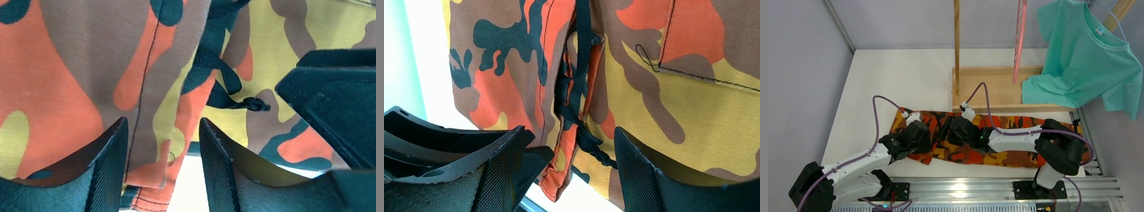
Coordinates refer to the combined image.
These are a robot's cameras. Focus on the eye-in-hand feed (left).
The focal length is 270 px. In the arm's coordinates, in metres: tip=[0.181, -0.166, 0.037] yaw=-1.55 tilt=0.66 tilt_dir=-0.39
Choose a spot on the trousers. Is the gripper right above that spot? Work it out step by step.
Trousers: pixel (38, 51)
Going straight down, the gripper lands at: (157, 120)
Gap right in the image ≈ -0.060 m
Gap up in the image ≈ 0.042 m
Image right, in the arm's axes = (cos(yaw), sin(yaw)) = (cos(-1.55), sin(-1.55)) = (0.021, -1.000)
Image up, in the arm's axes = (-sin(yaw), cos(yaw)) = (1.000, 0.021)
Move = gap right × image right + gap up × image up = -0.060 × (0.021, -1.000) + 0.042 × (1.000, 0.021) = (0.041, 0.061) m
Target = tip + move = (0.181, -0.166) + (0.041, 0.061) = (0.222, -0.105) m
Distance to move = √(0.041² + 0.061²) = 0.073 m
Lined up (within 0.02 m)? 0.073 ≥ 0.02, so no
